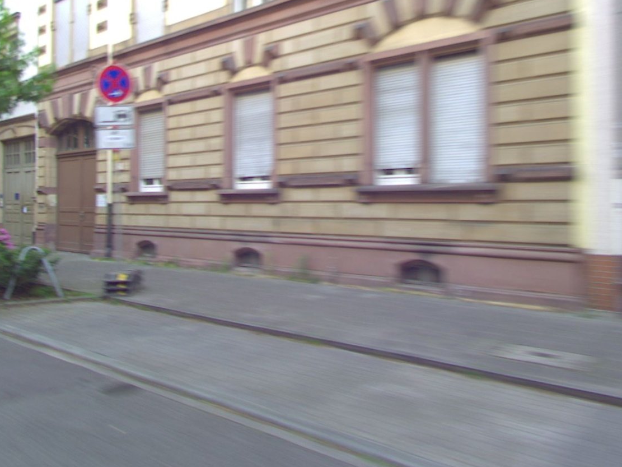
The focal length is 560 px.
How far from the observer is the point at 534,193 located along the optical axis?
24.8ft

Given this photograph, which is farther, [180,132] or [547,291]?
[180,132]

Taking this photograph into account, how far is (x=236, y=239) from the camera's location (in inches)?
434

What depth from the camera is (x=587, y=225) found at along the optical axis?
7270 mm

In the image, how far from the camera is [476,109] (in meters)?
8.18

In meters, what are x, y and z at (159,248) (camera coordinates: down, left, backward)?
(0.33, 3.43, -12.54)

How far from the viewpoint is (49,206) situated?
15897mm

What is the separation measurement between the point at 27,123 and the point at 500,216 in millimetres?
14546

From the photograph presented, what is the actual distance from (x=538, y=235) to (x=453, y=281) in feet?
4.44

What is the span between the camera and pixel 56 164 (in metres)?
15.9

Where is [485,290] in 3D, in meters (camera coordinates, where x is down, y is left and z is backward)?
(0.75, -2.40, -7.98)

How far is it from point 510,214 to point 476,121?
4.66 ft

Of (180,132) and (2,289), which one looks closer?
(2,289)

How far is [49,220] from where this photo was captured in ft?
52.1

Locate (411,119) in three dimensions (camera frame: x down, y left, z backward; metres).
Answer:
(-1.75, -1.57, -8.83)

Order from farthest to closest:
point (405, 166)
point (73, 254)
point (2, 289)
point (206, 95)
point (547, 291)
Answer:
1. point (73, 254)
2. point (206, 95)
3. point (2, 289)
4. point (405, 166)
5. point (547, 291)

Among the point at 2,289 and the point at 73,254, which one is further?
the point at 73,254

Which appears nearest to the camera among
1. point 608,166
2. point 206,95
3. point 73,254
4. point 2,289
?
point 608,166

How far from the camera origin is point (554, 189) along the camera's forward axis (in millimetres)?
7395

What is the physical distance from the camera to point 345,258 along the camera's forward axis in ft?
30.9

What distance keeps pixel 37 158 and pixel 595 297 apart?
14.8 meters

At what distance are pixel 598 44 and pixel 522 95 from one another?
1.04 m

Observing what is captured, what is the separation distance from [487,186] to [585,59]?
1.95m
